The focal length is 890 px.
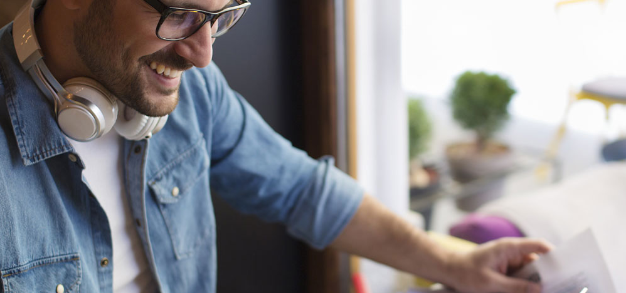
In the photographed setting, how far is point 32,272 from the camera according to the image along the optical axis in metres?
1.13

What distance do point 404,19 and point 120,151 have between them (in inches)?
39.7

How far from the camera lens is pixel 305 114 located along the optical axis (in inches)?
79.4

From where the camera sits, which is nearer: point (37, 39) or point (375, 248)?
point (37, 39)

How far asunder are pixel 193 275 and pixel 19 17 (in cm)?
48

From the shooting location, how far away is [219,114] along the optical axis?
1.45 meters

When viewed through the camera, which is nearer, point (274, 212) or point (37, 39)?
point (37, 39)

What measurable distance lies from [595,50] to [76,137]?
1.31 m

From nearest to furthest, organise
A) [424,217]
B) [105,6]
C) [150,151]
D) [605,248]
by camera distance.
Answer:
1. [105,6]
2. [150,151]
3. [605,248]
4. [424,217]

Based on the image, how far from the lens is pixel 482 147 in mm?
2352

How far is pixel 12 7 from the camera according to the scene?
2.18 metres

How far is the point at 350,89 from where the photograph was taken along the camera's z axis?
2.00 meters

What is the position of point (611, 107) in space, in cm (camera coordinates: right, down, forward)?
(69, -9, 205)

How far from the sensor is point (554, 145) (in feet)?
7.29

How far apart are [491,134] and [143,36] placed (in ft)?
4.54

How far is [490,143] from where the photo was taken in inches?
92.0

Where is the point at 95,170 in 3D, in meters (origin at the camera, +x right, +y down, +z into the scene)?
(-0.30, 0.03, 1.26)

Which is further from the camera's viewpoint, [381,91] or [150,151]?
[381,91]

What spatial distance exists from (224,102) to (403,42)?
786mm

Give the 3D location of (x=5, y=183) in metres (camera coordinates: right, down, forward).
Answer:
(-0.37, 0.05, 1.10)

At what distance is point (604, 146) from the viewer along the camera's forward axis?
7.00ft

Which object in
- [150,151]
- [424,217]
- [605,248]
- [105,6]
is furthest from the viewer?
[424,217]

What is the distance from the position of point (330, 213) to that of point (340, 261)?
647 mm
